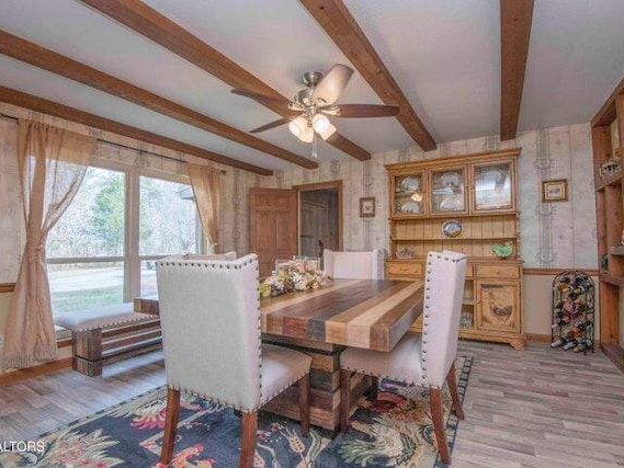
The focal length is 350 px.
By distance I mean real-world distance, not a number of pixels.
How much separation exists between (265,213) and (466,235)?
265 centimetres

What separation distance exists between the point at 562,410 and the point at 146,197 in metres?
4.06

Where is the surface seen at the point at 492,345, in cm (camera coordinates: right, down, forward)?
(183, 113, 362)

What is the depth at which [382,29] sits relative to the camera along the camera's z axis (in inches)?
78.7

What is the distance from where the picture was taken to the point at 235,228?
16.3ft

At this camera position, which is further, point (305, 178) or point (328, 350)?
point (305, 178)

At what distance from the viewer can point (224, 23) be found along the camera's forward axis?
74.4 inches

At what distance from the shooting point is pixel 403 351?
1.86 m

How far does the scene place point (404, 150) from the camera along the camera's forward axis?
4486mm

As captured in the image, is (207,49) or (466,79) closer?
(207,49)

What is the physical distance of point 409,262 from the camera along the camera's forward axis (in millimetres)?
4046

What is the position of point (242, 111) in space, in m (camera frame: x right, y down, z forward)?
(-0.63, -1.11, 3.10)

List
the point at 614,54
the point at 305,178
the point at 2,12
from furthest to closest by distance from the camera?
the point at 305,178
the point at 614,54
the point at 2,12

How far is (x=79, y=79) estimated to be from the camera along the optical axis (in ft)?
7.41

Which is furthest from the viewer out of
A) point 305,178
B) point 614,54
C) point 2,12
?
point 305,178

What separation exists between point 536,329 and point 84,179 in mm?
4864

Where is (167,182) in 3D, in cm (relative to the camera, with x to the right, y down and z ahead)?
(-175, -62, 412)

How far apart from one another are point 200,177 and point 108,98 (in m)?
1.61

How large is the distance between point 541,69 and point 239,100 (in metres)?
2.24

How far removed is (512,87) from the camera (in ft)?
8.37

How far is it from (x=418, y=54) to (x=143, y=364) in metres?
3.27

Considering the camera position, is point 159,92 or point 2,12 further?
point 159,92

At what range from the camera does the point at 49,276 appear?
300 centimetres
